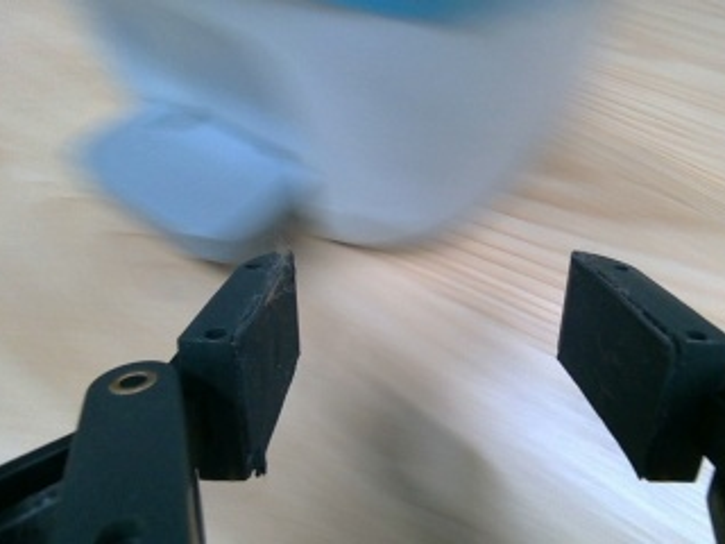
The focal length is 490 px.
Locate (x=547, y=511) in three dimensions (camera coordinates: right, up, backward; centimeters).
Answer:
(4.7, -6.0, -12.1)

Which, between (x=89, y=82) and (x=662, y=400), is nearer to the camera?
(x=662, y=400)

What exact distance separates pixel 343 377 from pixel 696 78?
8.54 inches

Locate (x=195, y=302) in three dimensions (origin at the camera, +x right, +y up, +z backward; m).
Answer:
(-0.052, -0.010, -0.158)

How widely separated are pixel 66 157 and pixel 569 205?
0.192m

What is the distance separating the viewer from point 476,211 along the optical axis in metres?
0.176

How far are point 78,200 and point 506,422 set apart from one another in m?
0.165

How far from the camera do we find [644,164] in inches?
7.44

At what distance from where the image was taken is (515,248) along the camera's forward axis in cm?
16.7

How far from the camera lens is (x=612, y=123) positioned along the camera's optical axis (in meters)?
0.203

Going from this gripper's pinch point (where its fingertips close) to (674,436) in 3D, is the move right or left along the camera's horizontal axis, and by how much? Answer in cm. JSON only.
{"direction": "right", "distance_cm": 3.1}

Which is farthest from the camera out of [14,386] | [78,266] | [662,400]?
[78,266]

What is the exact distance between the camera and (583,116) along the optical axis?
205 millimetres

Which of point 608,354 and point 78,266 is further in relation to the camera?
point 78,266

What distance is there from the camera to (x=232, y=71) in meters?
0.131

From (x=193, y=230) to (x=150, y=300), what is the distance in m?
0.038

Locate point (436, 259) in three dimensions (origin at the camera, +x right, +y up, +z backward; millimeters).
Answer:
(25, 4, -165)

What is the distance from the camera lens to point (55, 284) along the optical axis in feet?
0.536

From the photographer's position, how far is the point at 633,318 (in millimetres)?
76

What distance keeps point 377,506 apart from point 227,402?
7.0 cm

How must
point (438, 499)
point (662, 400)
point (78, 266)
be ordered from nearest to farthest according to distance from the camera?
point (662, 400)
point (438, 499)
point (78, 266)

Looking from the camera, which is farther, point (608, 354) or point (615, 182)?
point (615, 182)

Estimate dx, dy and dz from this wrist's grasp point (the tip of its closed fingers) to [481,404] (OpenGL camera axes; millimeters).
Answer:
(18, -31, -25)

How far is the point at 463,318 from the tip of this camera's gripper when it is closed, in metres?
0.045

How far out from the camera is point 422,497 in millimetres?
124

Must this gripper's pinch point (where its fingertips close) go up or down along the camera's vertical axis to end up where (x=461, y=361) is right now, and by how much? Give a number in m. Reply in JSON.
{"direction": "down", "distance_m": 0.020}

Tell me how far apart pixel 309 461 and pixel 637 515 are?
0.278ft
